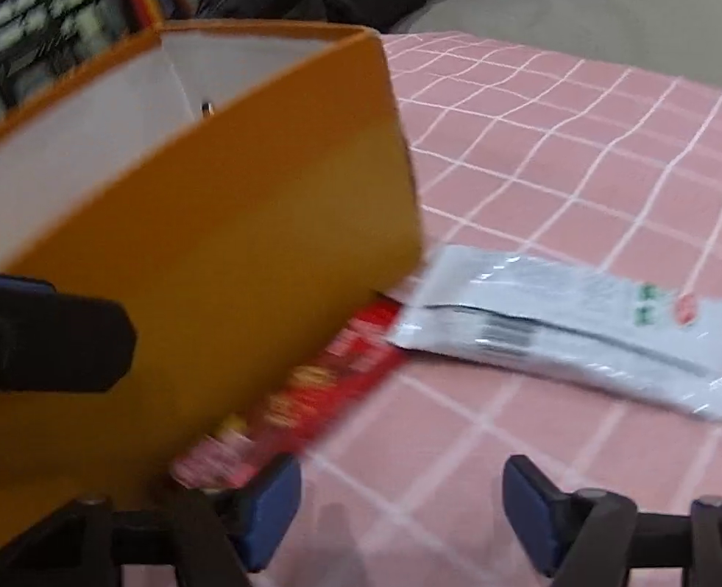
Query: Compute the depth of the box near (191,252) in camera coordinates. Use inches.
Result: Looks like 6.7 inches.
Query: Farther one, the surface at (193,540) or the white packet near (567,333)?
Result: Probably the white packet near (567,333).
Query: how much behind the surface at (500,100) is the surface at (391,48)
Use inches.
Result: 4.8 inches more distance.
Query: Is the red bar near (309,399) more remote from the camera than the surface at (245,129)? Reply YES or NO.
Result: YES
